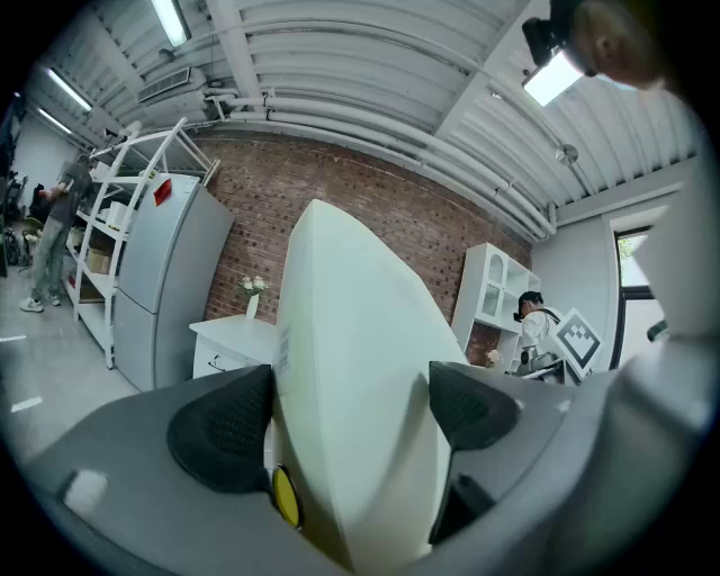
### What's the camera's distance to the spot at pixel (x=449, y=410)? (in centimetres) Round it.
~6 centimetres

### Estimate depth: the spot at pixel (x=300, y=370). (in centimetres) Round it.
~7 centimetres

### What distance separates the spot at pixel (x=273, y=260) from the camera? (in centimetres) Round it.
~132 centimetres

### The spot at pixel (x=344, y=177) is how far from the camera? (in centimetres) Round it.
~143 centimetres

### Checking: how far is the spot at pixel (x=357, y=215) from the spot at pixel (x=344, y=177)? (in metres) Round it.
~0.42 metres

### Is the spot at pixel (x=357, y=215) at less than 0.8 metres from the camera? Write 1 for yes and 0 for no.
0

